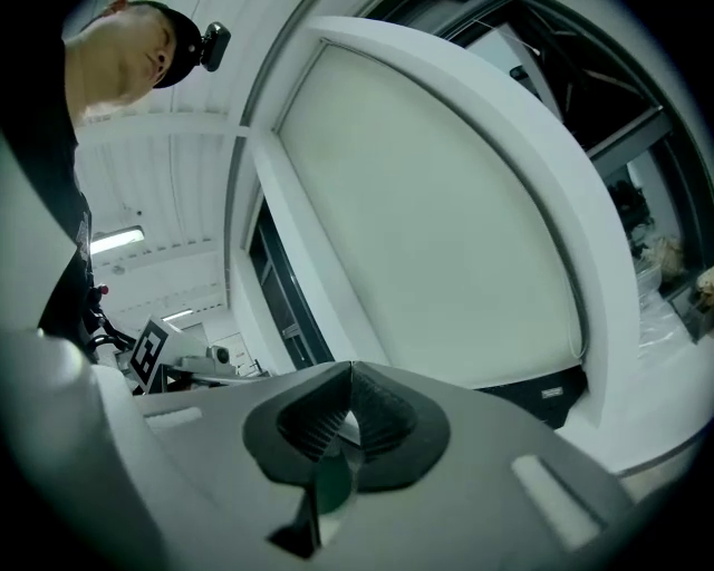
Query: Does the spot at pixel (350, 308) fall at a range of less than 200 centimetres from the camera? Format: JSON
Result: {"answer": true}
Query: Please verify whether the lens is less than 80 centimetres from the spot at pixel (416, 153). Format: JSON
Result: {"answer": true}
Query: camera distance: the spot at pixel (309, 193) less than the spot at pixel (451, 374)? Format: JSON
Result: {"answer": false}
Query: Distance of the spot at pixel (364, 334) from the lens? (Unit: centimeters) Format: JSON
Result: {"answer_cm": 72}
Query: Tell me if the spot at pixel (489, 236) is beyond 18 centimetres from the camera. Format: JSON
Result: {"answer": true}
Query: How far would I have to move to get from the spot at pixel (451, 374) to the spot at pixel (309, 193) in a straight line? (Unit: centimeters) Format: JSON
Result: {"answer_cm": 107}
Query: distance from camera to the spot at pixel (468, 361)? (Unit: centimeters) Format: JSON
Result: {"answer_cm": 48}
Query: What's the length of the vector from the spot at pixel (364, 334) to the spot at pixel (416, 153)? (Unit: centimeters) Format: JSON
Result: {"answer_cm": 72}
